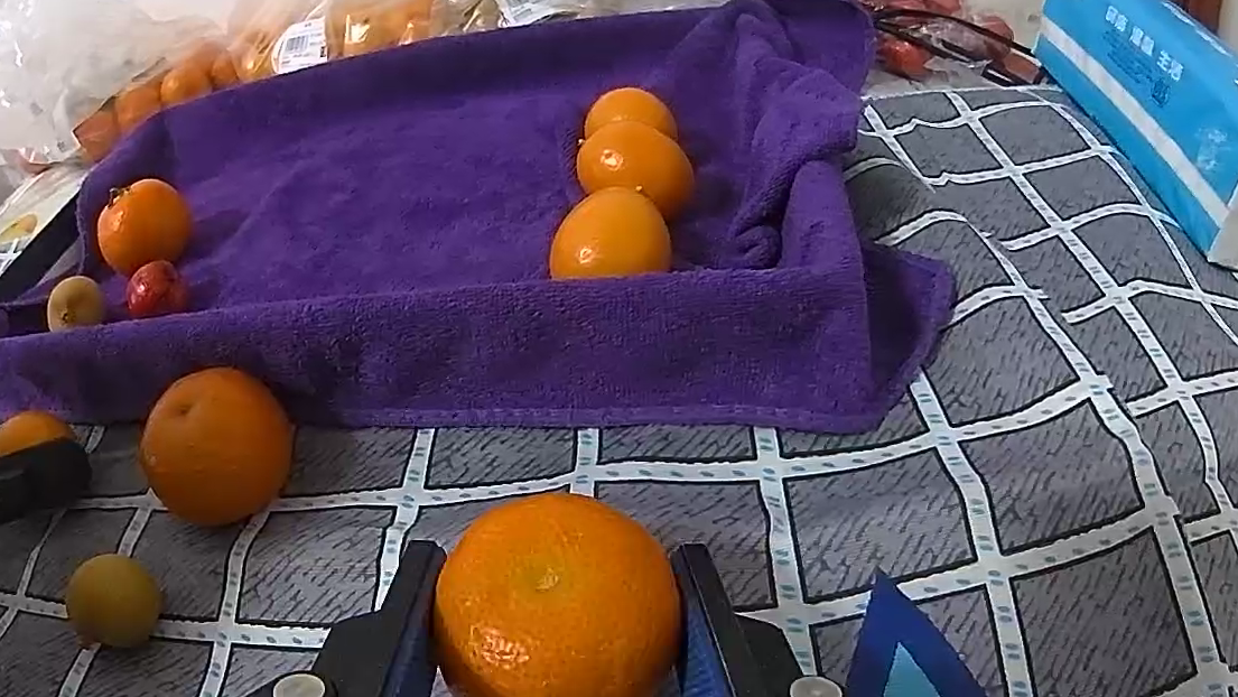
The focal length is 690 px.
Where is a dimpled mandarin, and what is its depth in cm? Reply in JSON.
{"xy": [559, 622], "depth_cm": 9.4}
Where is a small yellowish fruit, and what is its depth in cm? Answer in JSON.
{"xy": [114, 600], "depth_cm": 13.4}
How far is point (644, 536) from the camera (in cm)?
10.7
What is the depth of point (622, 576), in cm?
9.9
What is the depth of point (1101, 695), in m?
0.091
